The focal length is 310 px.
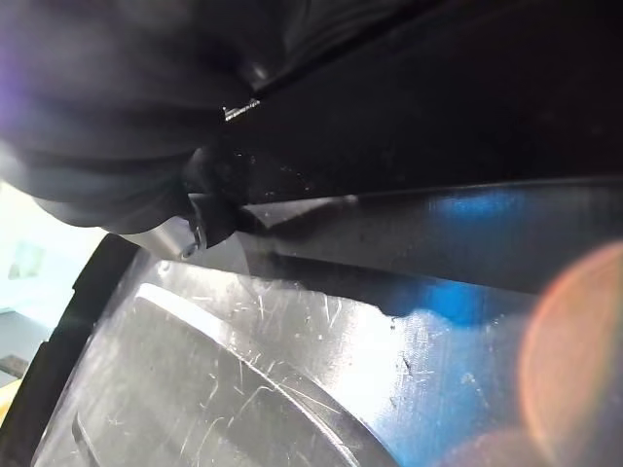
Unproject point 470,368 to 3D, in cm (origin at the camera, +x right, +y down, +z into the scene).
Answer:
(3.7, 2.5, 6.5)

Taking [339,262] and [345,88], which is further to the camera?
[339,262]

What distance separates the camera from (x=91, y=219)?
0.094m

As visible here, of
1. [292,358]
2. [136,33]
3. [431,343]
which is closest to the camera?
[136,33]

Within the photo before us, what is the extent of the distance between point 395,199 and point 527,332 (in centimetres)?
4.5

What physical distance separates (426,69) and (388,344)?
0.062m

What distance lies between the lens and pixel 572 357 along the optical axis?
0.055 meters

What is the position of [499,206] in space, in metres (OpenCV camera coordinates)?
(0.047, -0.009, 0.071)

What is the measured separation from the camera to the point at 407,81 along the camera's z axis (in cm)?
6.2

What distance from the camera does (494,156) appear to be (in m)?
0.069

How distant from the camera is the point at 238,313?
12.8 cm

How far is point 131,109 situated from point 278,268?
2.85 inches

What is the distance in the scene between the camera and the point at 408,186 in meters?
0.087

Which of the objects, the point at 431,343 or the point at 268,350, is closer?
the point at 431,343

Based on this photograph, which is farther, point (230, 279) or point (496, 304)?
point (230, 279)

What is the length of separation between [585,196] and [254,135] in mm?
82

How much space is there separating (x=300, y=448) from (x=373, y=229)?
6.6cm

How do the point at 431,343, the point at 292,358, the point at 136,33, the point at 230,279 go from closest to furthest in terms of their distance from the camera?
the point at 136,33, the point at 431,343, the point at 292,358, the point at 230,279

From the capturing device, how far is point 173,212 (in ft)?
0.378

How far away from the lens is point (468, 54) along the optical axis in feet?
0.177

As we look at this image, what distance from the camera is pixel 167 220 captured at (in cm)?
11.6

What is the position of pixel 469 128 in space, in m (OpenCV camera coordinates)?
(0.037, -0.025, 0.066)
